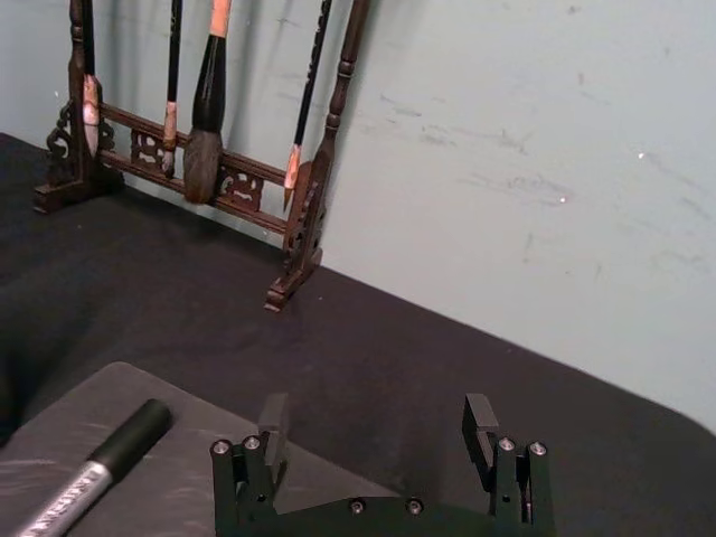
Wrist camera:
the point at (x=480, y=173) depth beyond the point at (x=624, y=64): 6.5 cm
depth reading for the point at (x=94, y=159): 42.2 cm
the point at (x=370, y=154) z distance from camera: 40.5 cm
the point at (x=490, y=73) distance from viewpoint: 34.5 cm
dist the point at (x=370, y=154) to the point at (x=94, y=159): 26.7 cm
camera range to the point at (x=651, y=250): 35.7 cm
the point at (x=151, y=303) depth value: 35.4 cm
